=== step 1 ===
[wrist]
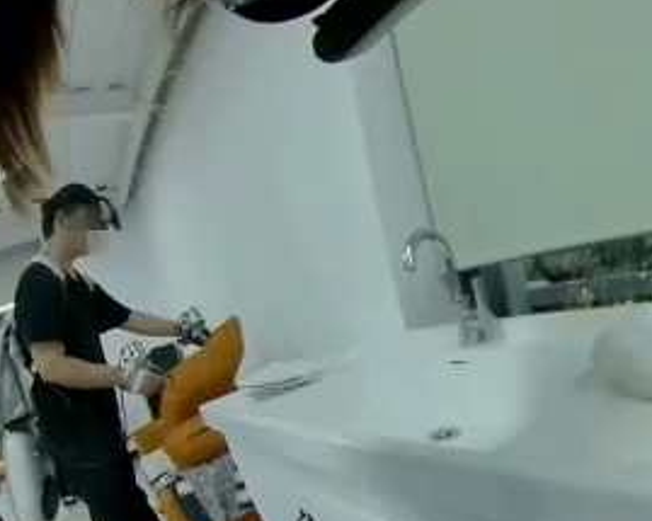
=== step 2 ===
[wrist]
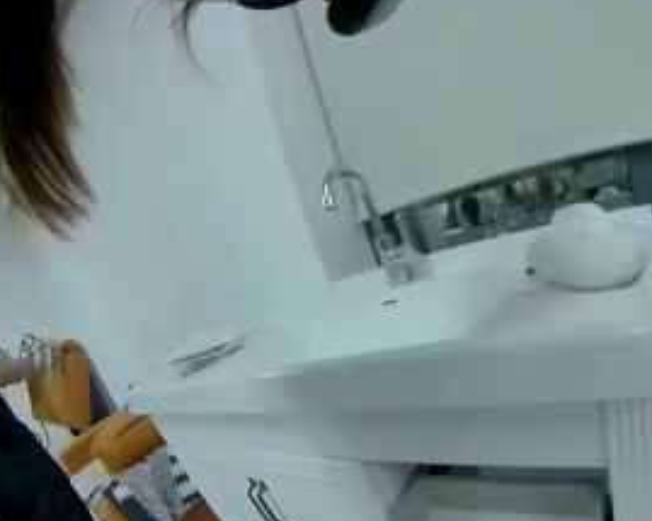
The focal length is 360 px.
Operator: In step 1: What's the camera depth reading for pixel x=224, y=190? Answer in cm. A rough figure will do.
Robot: 191 centimeters.
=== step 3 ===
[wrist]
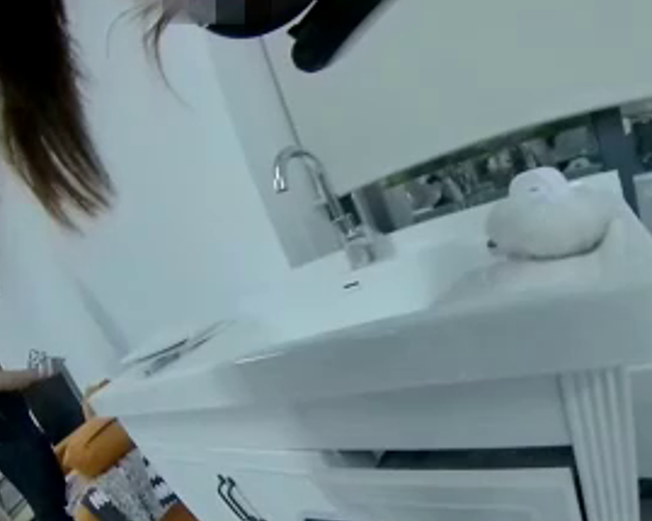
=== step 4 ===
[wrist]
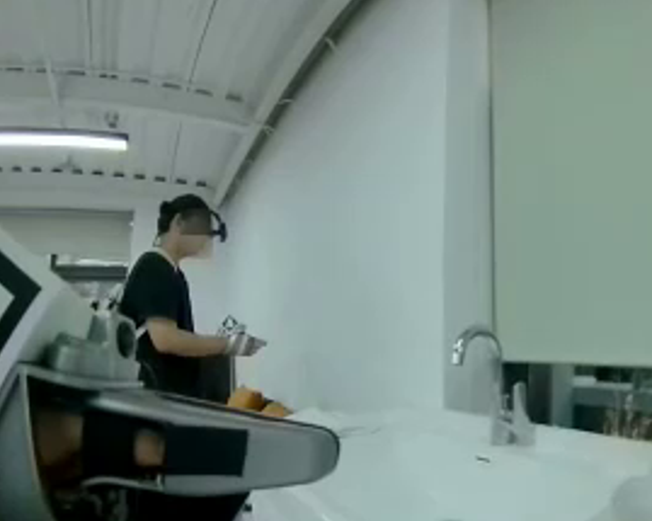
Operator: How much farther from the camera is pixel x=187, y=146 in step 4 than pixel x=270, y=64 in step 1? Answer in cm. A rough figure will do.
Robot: 237 centimeters.
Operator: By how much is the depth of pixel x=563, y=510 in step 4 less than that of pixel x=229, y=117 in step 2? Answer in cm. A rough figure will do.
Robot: 76 centimeters.
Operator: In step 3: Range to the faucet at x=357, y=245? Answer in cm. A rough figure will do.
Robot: 77 centimeters.
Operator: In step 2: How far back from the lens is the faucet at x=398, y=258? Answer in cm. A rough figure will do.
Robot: 76 centimeters.
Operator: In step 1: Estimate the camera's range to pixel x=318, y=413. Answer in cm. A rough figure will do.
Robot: 79 centimeters.
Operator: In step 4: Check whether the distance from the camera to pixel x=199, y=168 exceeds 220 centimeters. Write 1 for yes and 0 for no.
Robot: 1
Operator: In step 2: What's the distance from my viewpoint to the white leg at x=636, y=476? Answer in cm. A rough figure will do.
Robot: 18 centimeters.
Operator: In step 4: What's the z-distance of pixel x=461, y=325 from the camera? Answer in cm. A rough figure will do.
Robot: 97 centimeters.
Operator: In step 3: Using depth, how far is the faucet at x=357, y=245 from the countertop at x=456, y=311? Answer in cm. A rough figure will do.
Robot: 57 centimeters.
